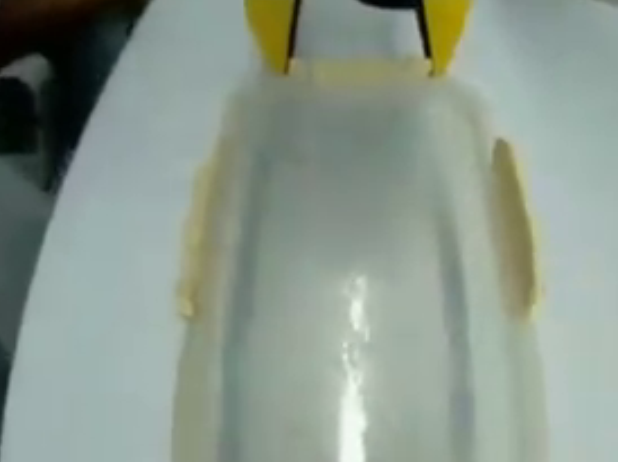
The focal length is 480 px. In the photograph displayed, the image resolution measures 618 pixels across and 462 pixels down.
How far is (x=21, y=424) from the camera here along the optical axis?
0.656 feet

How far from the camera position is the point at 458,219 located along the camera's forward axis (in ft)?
0.67

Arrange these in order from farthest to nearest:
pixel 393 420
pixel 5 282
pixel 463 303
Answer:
pixel 5 282
pixel 463 303
pixel 393 420

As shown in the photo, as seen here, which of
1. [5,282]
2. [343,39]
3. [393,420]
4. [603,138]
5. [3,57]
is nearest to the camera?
[393,420]

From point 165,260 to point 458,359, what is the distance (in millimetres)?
157

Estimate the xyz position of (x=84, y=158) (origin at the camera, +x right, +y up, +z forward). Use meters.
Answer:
(-0.149, 0.052, 0.292)

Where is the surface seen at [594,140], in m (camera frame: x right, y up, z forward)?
(0.194, 0.069, 0.286)

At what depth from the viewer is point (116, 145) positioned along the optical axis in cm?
29.6

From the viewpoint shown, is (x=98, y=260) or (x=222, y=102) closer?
(x=98, y=260)

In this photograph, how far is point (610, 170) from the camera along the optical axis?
27.2 cm

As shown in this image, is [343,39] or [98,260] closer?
[98,260]

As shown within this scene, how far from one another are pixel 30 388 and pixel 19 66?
523 mm

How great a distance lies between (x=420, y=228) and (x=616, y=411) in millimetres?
137

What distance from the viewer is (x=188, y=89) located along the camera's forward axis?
1.054 feet

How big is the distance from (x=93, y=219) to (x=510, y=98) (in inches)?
11.16

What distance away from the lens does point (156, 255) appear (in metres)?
0.25

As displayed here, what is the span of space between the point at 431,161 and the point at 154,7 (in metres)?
0.32

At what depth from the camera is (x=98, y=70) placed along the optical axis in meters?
0.58

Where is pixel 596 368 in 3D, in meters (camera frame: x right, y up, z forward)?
(0.144, -0.066, 0.202)

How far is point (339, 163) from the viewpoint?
22.0 centimetres

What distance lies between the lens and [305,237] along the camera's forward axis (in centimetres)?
20.4

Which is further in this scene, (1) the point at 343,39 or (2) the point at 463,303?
(1) the point at 343,39

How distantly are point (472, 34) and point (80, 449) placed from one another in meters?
0.39
